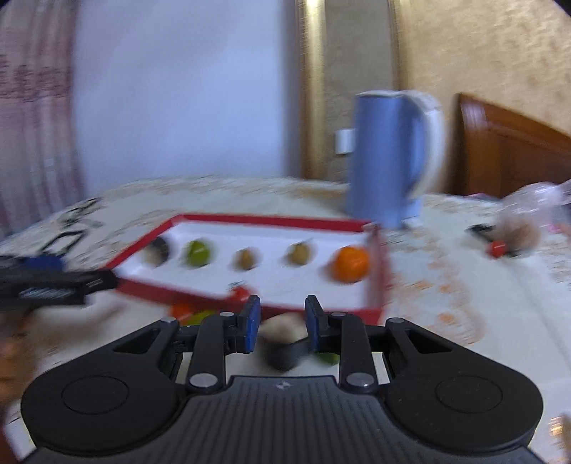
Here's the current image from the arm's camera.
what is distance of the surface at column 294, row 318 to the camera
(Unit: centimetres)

The depth is 21.0 cm.

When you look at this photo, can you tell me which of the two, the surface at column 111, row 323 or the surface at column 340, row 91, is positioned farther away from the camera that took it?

Looks like the surface at column 340, row 91.

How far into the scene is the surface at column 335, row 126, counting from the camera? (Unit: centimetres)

Approximately 91.1 cm.

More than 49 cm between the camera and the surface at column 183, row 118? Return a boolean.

true

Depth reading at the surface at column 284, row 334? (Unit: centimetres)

That's 19.1 cm.

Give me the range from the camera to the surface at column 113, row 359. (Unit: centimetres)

Around 5.7 cm.

